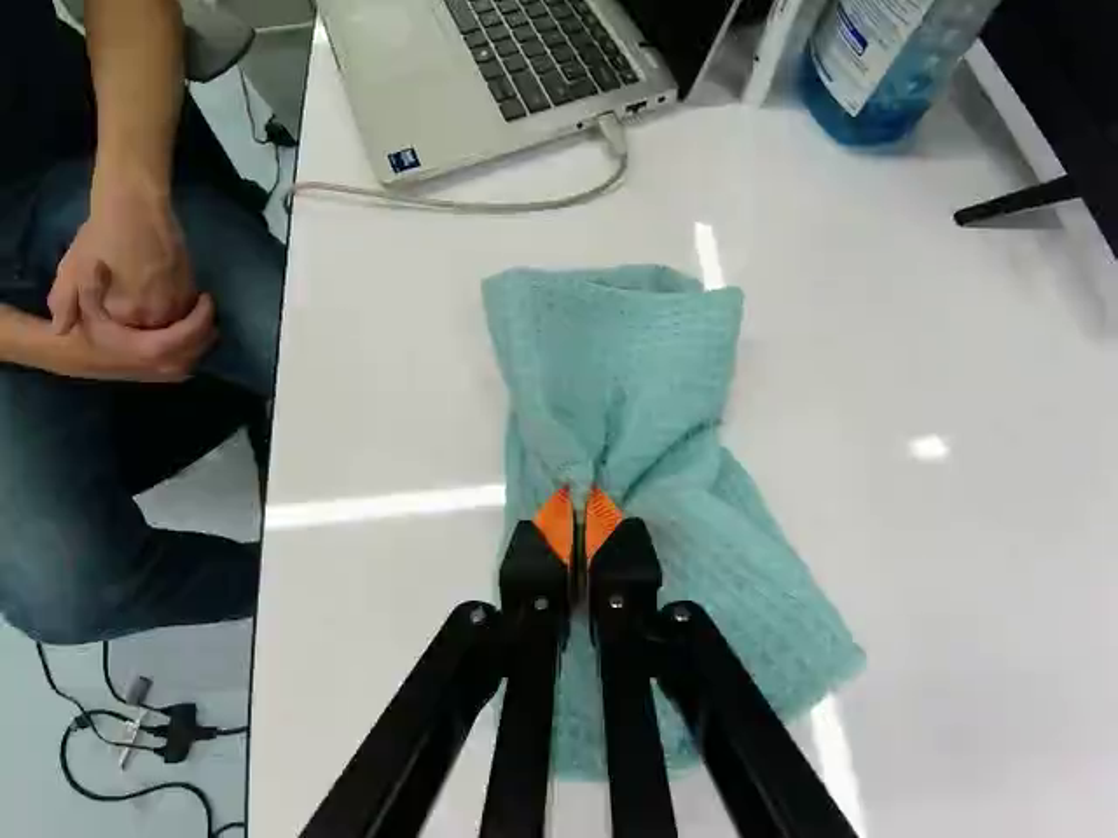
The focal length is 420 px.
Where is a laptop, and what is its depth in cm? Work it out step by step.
Location: (456, 82)
Edge pixels: (348, 92), (687, 92)
Apparent size = 687 - 348 = 339 px
Real size ≈ 24.4 cm
Distance = focal length × real size / apparent size = 420 × 24.4 / 339 = 30.2 cm
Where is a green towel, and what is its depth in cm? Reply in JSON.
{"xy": [615, 358], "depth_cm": 21.0}
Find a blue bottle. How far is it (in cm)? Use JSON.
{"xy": [879, 56], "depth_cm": 24.5}
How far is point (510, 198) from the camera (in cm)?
28.0
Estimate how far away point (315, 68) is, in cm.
31.5
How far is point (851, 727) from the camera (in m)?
0.19
